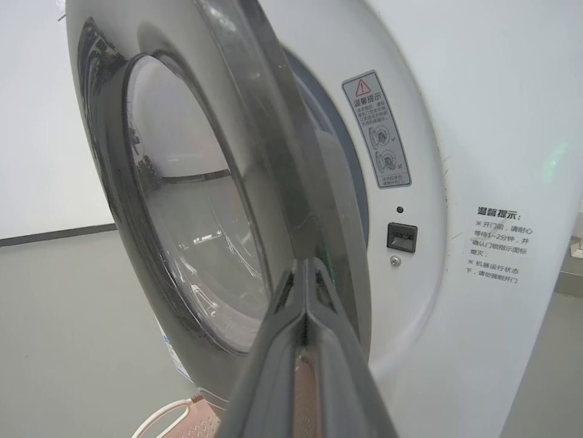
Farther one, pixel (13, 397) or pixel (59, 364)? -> Pixel (59, 364).
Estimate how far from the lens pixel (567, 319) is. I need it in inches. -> About 27.1 inches.
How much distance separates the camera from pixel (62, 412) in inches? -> Pixel (62, 412) sits about 25.0 inches away.
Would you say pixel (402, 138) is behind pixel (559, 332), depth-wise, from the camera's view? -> Nope.
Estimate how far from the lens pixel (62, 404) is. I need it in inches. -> That's 25.9 inches.
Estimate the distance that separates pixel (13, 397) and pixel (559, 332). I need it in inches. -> Best guess: 52.1 inches.
